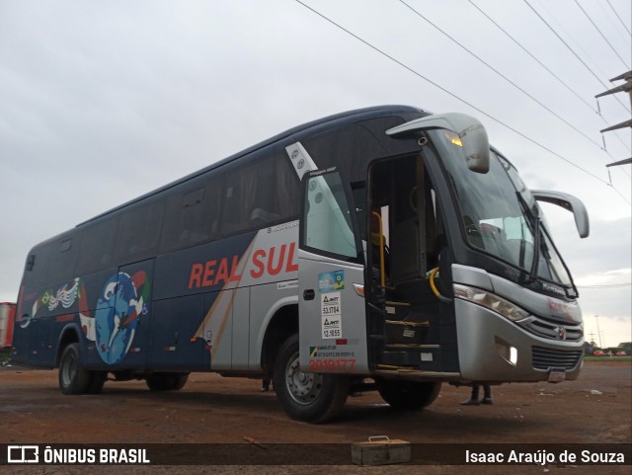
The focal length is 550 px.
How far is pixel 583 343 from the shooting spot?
6.32 metres

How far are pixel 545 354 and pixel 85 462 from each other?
4526 millimetres

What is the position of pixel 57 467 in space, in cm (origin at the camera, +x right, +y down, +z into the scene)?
(-215, 192, 455)

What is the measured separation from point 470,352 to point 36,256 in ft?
42.2

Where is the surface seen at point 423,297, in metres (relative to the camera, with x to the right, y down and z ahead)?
(1.21, 0.68, 6.14)

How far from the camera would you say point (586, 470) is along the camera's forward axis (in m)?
4.52

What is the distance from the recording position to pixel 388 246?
21.8 feet

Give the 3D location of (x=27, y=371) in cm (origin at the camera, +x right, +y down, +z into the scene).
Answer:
(-1481, 689, 2797)

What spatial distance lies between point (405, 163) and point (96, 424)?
5150 mm

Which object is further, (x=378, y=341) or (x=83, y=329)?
(x=83, y=329)

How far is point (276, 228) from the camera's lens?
7.32 m

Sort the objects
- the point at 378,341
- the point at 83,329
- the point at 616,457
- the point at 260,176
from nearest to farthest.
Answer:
the point at 616,457
the point at 378,341
the point at 260,176
the point at 83,329

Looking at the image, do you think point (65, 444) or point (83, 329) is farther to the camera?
point (83, 329)

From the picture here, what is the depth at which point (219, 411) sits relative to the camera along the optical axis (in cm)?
842

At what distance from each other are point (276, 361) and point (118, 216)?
244 inches

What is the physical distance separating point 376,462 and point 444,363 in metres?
1.34

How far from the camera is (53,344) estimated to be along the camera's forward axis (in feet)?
40.6

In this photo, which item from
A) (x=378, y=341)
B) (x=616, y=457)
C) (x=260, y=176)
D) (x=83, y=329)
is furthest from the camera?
(x=83, y=329)

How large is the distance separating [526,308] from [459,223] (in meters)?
1.08

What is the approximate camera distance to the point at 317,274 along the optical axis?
6.46m

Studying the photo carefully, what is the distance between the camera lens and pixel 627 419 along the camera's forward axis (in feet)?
25.0

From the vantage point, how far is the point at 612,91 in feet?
101

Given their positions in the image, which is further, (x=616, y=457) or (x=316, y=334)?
(x=316, y=334)
